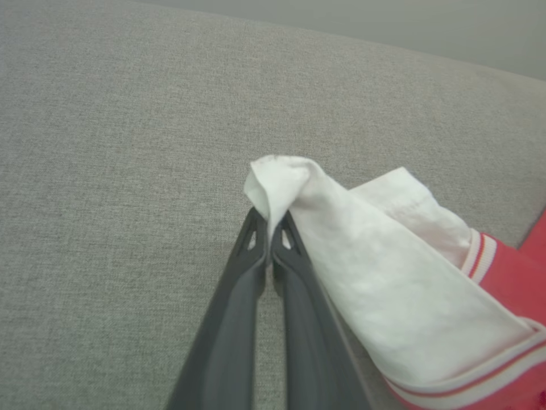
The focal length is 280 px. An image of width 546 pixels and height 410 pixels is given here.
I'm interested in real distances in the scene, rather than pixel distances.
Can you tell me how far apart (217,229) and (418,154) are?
0.181 metres

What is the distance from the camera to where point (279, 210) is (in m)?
0.087

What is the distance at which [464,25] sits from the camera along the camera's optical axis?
53.2cm

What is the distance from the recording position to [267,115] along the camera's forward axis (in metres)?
0.225

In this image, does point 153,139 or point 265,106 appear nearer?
point 153,139

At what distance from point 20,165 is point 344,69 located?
0.961ft

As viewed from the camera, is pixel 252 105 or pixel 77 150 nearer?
pixel 77 150

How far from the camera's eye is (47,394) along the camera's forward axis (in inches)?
4.48

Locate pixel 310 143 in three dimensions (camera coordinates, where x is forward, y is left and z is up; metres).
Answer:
(0.217, -0.029, 0.049)

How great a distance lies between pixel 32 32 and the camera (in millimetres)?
234

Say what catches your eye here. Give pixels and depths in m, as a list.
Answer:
- sleeve [406, 285]: 0.111 m

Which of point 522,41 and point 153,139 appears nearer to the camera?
point 153,139

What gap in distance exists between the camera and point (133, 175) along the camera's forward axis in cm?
17.1

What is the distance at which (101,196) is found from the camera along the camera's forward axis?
159mm

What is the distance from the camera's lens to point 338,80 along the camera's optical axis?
0.900ft

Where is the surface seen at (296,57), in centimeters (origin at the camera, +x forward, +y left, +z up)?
(28.7, -2.4, 15.5)

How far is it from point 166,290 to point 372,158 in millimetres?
176
